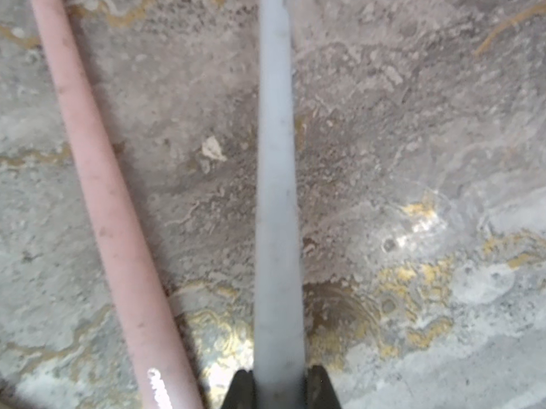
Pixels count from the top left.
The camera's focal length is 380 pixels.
**Question:** Tell me how far into the scene point column 174, row 175 sits, measured from the camera. In cm, please. A rough figure will do.
**Answer:** Around 10 centimetres.

**Question:** Who's closer to the camera, point column 515, row 4 or point column 406, row 290?
**Answer:** Point column 515, row 4 is closer to the camera.

**Question:** From the camera, how far is point column 403, row 402? In cm, please. A rough figure will do.
**Answer:** I'd say 12 centimetres.

**Question:** Now find how far point column 403, row 402 is from point column 174, row 175. In cm, please. A rough figure will do.
**Answer:** My estimate is 10 centimetres.

**Question:** Is point column 365, row 69 less than 20 centimetres out from the lens? (yes/no)
**Answer:** Yes.

**Question:** Need depth of point column 542, row 329 from the camera. In cm, please. A rough figure will do.
**Answer:** 11 centimetres from the camera.

**Question:** Let me know the depth of point column 542, row 40. In cm, please. A rough figure will do.
**Answer:** 9 centimetres from the camera.

